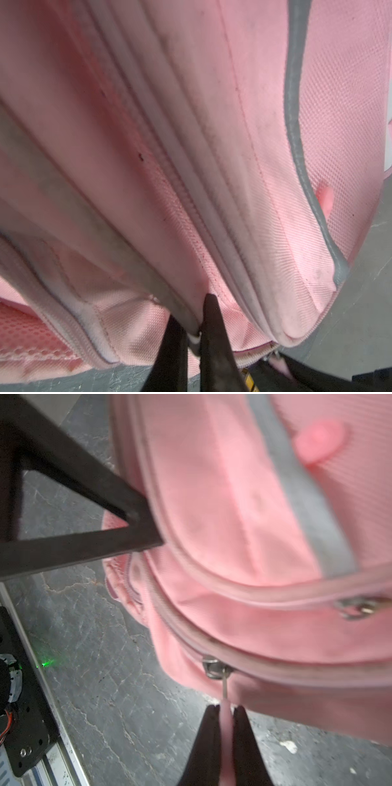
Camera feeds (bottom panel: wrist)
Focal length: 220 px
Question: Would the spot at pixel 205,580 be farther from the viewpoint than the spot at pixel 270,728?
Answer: no

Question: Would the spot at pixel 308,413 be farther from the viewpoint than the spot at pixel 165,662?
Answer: no

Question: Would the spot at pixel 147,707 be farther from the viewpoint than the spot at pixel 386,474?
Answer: yes

